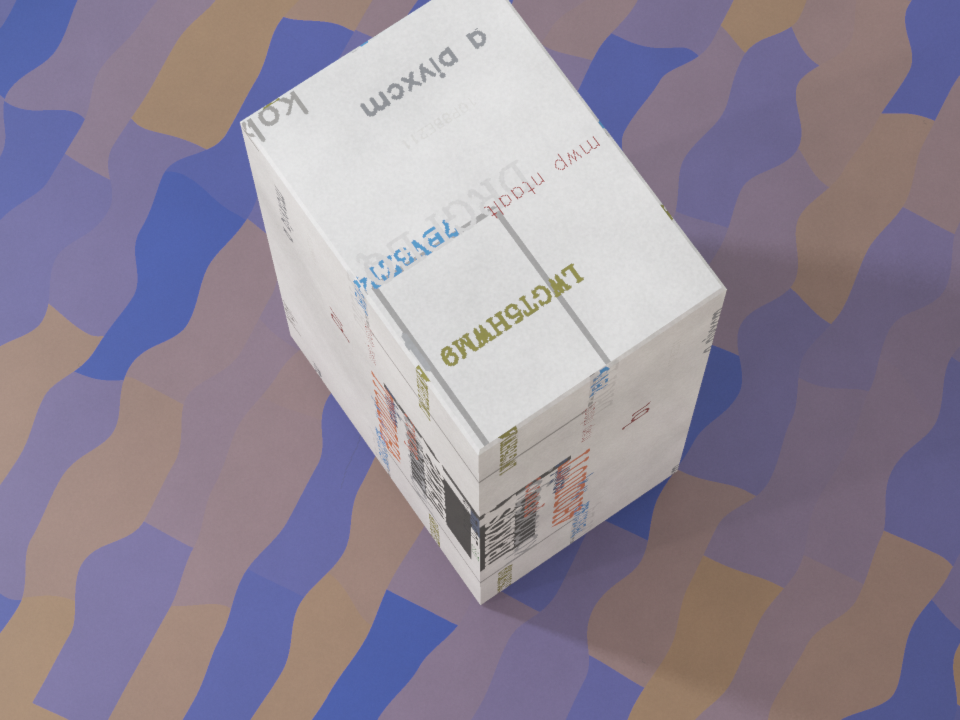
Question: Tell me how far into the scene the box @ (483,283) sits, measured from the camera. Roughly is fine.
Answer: 57 cm.

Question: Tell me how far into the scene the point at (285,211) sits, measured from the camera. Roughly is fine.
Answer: 60 cm.

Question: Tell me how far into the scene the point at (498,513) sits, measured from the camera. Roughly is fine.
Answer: 62 cm.

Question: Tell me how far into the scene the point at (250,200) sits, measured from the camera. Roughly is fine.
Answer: 74 cm.

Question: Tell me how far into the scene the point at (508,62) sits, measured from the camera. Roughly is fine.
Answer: 58 cm.

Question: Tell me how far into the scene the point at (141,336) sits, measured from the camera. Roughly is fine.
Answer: 73 cm.

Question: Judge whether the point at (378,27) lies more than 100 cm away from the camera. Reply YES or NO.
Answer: NO.

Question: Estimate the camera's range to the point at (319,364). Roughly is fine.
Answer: 71 cm.

